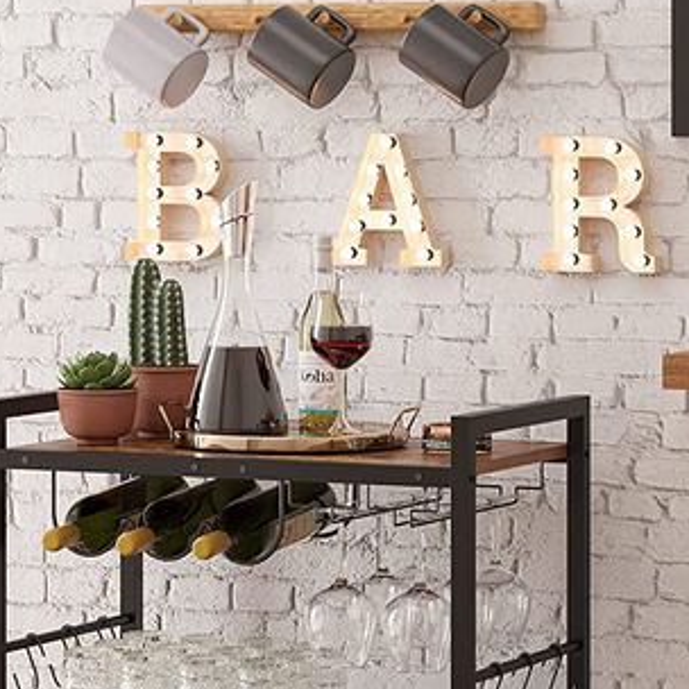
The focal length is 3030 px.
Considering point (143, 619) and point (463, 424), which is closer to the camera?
point (463, 424)

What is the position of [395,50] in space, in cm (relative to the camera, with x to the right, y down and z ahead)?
(7, -41, 423)

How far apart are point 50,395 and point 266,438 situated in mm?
380

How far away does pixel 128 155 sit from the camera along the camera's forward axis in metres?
4.38

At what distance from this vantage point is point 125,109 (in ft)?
14.3

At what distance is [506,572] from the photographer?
4.10 meters

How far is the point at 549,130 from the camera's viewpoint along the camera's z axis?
415cm

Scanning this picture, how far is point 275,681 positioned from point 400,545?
418 mm

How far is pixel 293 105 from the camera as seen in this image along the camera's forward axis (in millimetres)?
4288

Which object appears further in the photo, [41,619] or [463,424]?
[41,619]

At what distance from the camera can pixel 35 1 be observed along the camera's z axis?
4405 millimetres

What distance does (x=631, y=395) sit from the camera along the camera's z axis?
411cm

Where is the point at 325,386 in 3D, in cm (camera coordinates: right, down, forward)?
(-3, 5, 396)

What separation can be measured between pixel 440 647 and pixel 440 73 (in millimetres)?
762

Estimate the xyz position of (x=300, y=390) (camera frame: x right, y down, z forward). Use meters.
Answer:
(-0.06, 0.06, 4.00)

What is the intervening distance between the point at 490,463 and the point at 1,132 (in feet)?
3.41

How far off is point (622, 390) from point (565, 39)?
48 cm

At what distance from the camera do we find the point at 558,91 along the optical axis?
414 cm

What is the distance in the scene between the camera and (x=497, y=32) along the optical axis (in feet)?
13.5

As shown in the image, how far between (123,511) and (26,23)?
762 mm

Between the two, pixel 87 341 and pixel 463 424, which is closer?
pixel 463 424
